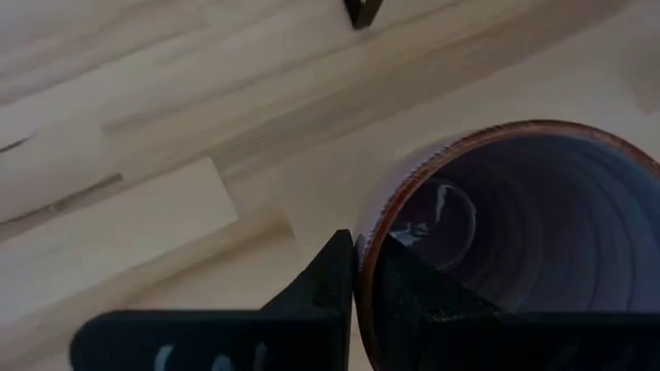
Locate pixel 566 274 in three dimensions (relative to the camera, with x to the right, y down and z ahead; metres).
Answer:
(0.083, 0.030, 0.117)

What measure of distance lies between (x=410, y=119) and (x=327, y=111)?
0.172ft

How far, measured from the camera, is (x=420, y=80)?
8.20 inches

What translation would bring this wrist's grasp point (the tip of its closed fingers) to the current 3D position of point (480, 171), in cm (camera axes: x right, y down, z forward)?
(5.1, -2.6, 2.7)

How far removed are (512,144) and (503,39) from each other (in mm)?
145

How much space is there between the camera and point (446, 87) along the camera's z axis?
210mm

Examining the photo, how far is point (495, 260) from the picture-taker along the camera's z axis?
0.490 feet

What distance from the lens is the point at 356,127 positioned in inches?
8.09

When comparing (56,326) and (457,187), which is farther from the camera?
(56,326)

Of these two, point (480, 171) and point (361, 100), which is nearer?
point (480, 171)

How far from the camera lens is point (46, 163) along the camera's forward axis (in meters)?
0.189

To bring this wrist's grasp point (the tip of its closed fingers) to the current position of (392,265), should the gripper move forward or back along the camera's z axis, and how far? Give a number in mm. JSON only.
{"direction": "back", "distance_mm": 32}

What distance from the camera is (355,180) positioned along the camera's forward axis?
207mm

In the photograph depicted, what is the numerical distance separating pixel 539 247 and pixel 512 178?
0.096ft

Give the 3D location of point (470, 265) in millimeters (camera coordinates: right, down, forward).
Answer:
(67, 37, 161)

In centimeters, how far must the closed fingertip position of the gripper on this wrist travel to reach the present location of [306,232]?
9.9

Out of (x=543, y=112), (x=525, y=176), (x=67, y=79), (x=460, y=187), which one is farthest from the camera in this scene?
(x=543, y=112)

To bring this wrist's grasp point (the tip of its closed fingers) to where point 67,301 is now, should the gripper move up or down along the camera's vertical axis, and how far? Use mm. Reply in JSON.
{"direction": "down", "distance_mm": 47}

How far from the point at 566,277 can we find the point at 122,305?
0.225 m

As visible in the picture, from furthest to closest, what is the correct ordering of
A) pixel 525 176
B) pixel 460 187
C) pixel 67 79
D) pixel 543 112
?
pixel 543 112 > pixel 67 79 > pixel 460 187 > pixel 525 176

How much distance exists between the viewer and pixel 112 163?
0.193 meters

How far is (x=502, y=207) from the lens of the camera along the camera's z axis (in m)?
0.144

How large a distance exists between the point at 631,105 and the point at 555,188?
176 millimetres

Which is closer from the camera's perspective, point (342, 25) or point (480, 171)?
point (480, 171)

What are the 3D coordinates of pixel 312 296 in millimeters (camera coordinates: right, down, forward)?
(-4, 20, 63)

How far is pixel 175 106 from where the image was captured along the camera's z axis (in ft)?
0.640

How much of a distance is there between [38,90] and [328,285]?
8.60 inches
